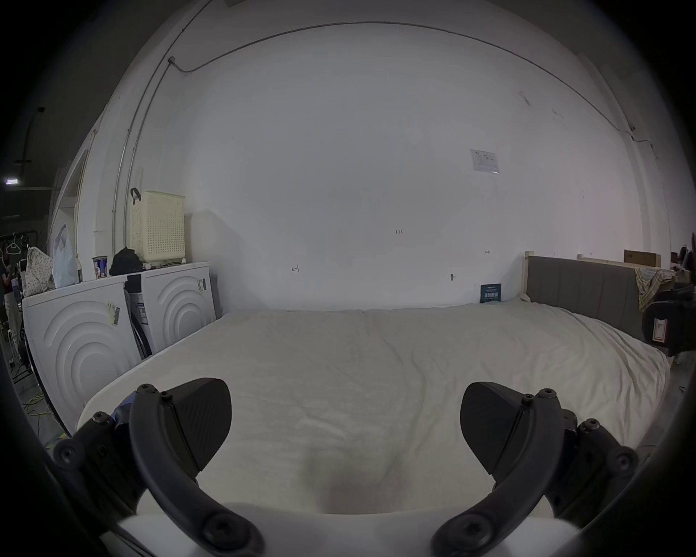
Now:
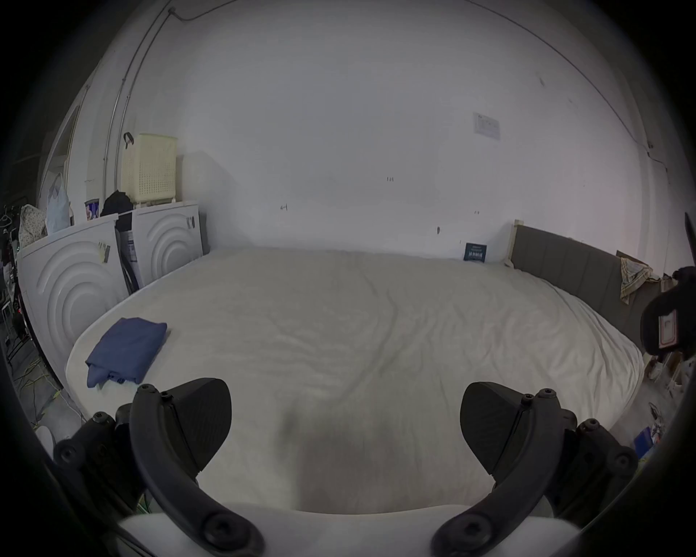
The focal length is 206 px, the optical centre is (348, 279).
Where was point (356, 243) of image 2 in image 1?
[370, 300]
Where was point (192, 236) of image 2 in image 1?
[204, 299]
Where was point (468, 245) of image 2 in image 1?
[482, 287]
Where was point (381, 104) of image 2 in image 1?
[382, 156]
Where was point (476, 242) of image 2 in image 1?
[490, 282]
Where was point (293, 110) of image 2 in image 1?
[296, 168]
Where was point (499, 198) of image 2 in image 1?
[506, 233]
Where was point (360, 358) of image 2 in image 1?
[394, 437]
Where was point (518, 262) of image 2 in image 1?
[534, 295]
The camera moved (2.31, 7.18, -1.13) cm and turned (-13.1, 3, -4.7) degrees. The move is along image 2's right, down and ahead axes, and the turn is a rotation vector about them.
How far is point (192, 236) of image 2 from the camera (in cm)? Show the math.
In image 1: (204, 299)
Lens distortion: too large to triangulate
Depth ~ 107.4 cm
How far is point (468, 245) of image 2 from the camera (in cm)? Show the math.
In image 1: (482, 287)
Lens distortion: too large to triangulate
Depth ~ 124.2 cm
